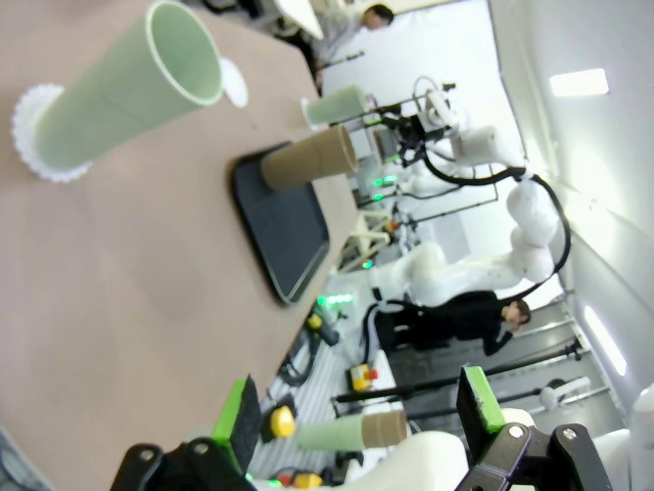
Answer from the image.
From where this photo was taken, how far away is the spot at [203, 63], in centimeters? Roughly 25.5 cm.
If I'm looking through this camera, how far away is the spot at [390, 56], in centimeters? Roughly 320.7 cm.
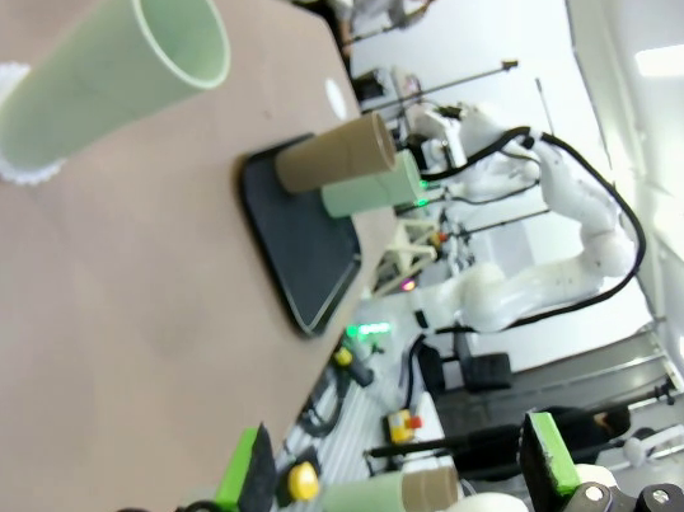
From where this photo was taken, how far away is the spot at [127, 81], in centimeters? Roughly 21.5 cm.
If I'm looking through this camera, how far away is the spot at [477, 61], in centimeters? Roughly 331.2 cm.
